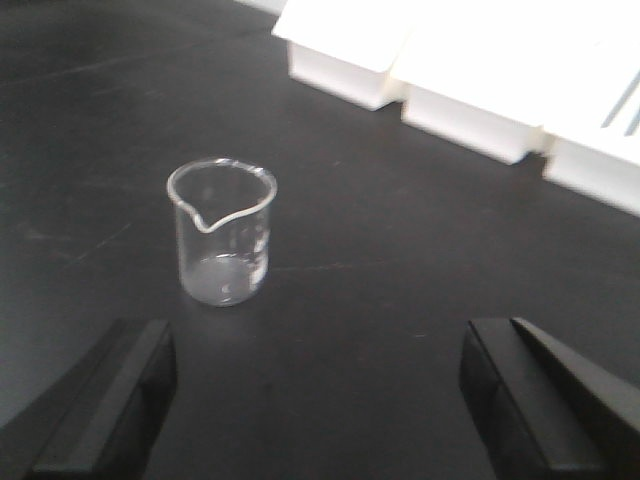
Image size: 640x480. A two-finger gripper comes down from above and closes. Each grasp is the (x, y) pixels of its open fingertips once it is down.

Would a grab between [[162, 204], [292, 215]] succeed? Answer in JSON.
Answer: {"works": true}

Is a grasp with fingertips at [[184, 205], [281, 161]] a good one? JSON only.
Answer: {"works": false, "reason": "finger_hits_object"}

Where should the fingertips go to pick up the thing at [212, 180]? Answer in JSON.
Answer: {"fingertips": [[151, 226], [290, 223]]}

